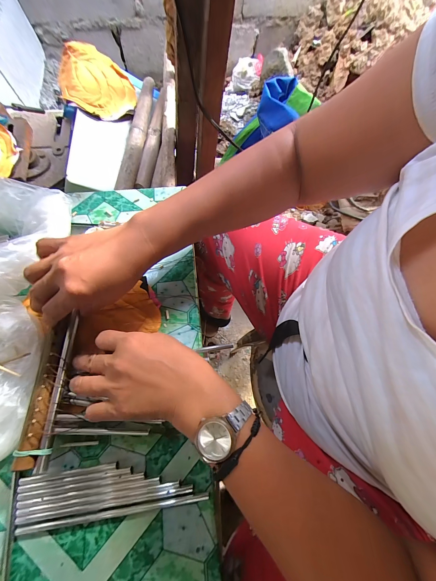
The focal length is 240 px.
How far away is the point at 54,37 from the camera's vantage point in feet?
3.386

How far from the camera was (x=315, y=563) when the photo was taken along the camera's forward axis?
162 millimetres

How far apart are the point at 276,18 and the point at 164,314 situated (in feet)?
5.227

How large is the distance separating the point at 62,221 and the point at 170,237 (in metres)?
0.176

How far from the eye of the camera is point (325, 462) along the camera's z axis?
30.6cm

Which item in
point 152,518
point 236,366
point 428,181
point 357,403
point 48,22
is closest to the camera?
point 428,181

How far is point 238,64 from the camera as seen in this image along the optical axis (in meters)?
1.198

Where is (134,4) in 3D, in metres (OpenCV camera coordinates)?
(-0.367, -1.249, 1.047)

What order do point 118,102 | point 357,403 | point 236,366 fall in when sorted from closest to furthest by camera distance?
point 357,403, point 118,102, point 236,366

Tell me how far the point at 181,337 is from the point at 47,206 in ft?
0.811

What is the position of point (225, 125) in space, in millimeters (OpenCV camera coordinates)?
(34, -759, 1101)

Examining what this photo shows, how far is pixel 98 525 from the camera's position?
240 millimetres

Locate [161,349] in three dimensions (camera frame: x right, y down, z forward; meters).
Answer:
(-0.055, 0.058, 0.235)

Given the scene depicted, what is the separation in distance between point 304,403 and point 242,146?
0.756 m

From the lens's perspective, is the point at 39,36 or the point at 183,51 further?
the point at 39,36

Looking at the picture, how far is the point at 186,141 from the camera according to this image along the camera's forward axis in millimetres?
557

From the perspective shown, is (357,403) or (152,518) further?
(152,518)

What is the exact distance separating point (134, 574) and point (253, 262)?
0.404 m

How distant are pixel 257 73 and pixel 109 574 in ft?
5.423

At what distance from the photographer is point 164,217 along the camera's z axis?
25.4 centimetres

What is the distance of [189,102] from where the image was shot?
0.476m

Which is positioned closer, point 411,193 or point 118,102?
point 411,193

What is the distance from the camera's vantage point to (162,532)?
23.8 centimetres
